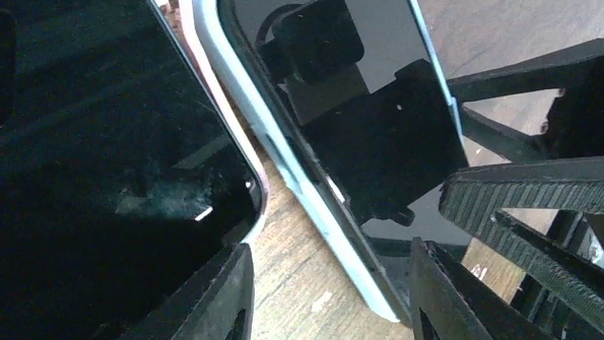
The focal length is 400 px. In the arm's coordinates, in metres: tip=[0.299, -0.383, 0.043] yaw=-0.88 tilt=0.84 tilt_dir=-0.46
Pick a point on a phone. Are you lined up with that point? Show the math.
Phone: pixel (312, 28)
Spot straight below the gripper: (253, 230)
Error right in the image ~ 0.011 m
Error up in the image ~ 0.057 m
Image right, in the arm's axes = (cos(yaw), sin(yaw)) = (cos(-0.88), sin(-0.88)) = (0.637, -0.771)
Image up, in the arm's axes = (-sin(yaw), cos(yaw)) = (0.771, 0.637)
Move = error right * image right + error up * image up = 0.011 * (0.637, -0.771) + 0.057 * (0.771, 0.637) = (0.051, 0.028) m
Target = tip + move = (0.299, -0.383) + (0.051, 0.028) = (0.350, -0.355) m
Distance to move = sqrt(0.051**2 + 0.028**2) = 0.058 m
Lined up (within 0.02 m)? 0.058 >= 0.02, so no
